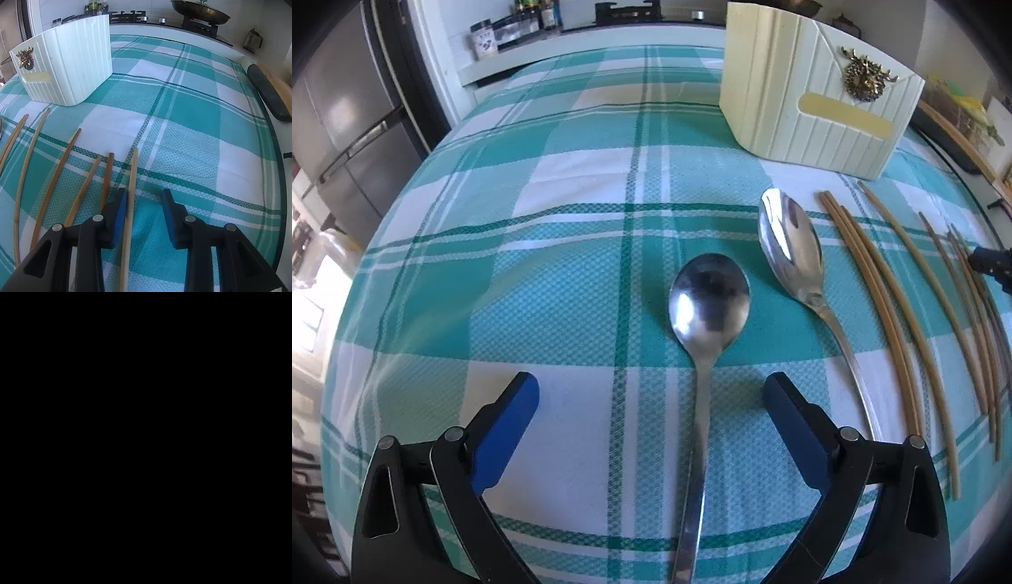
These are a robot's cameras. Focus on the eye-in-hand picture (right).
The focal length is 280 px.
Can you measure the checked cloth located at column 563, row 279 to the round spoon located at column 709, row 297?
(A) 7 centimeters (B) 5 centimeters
A
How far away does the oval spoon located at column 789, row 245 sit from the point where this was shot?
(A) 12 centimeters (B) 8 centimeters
A
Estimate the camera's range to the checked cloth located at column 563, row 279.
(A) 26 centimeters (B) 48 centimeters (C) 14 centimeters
C
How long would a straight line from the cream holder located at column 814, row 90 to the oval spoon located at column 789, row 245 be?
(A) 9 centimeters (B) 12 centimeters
B
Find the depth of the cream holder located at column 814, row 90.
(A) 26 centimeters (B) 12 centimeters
B
